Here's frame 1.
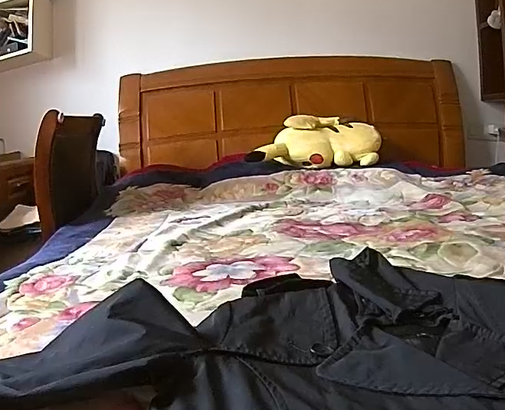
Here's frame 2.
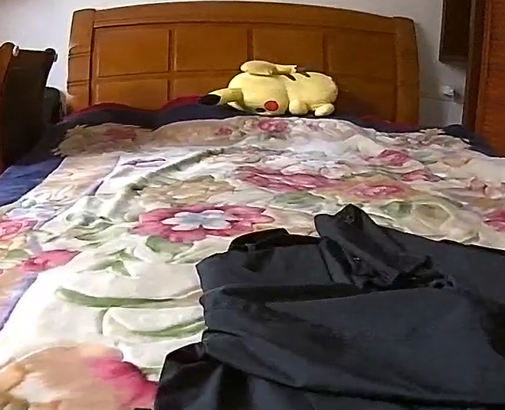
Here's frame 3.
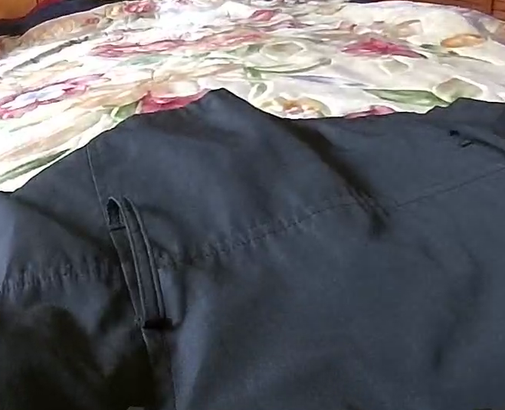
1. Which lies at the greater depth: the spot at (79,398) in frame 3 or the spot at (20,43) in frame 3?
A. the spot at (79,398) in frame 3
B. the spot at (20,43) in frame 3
B.
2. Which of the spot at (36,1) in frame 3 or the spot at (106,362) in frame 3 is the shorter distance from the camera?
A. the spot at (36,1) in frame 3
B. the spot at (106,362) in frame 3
B.
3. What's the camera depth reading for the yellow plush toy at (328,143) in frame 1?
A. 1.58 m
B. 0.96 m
A.
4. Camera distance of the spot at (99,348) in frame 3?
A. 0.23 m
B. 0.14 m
B.
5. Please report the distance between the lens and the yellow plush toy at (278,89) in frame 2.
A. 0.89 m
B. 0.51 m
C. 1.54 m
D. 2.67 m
C.
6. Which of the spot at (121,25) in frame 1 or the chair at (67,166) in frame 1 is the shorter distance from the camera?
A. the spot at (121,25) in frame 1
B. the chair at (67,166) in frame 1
B.
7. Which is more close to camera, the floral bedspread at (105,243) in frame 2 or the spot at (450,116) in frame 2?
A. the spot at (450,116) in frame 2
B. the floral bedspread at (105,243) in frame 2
B.
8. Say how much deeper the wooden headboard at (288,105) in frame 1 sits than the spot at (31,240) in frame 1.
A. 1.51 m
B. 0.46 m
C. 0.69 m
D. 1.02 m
B.
